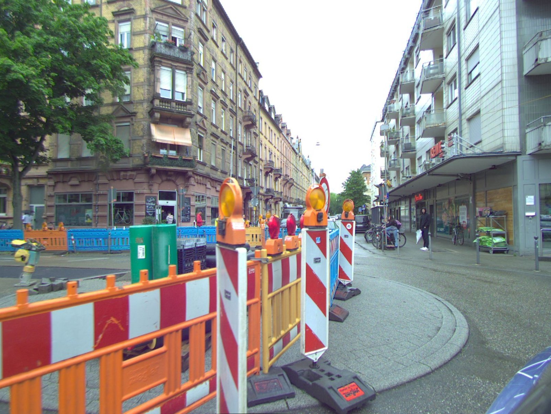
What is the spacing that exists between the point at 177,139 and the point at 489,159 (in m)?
16.9

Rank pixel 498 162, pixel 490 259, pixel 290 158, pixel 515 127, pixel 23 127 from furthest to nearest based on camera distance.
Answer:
pixel 290 158
pixel 23 127
pixel 498 162
pixel 515 127
pixel 490 259

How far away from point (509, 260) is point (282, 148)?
51432 mm

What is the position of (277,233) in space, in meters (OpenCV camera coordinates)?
(0.01, 0.23, 3.21)

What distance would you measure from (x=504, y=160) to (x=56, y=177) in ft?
84.4

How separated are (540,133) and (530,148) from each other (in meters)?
0.71

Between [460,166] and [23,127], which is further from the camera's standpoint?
[23,127]

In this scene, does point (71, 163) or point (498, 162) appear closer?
point (498, 162)

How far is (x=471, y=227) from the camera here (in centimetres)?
1752

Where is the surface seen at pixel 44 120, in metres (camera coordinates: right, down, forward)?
(-12.19, -4.39, 17.23)

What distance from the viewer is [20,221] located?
841 inches

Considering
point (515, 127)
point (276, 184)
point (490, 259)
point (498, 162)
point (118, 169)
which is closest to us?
point (490, 259)

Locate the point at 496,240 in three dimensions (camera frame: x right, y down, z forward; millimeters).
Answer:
(8329, 1207, 13570)

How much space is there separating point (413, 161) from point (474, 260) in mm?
19700

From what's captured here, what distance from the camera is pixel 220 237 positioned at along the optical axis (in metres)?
17.8

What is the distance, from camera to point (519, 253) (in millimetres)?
12794

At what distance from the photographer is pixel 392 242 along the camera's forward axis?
694 inches

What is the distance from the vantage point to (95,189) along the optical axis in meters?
22.3

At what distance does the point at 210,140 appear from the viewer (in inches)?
1071

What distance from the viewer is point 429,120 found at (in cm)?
2432

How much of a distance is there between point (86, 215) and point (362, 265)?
19.4 m

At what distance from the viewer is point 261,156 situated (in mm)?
44760

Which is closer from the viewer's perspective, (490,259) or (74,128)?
(490,259)
